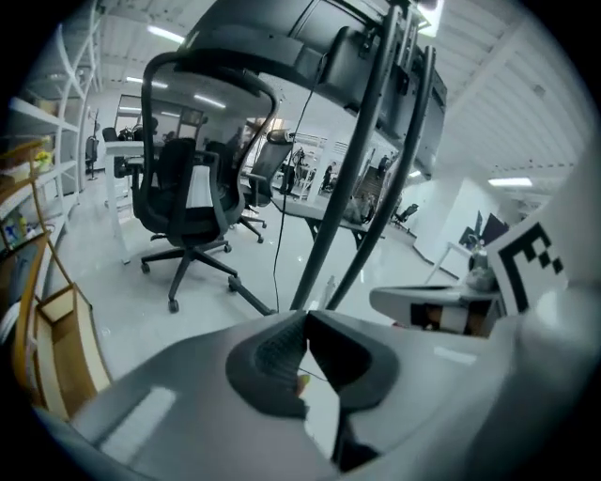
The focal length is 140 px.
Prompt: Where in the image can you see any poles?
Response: 343,189

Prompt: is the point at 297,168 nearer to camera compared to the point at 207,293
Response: No.

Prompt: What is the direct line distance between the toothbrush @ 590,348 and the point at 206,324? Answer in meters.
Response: Not in frame.

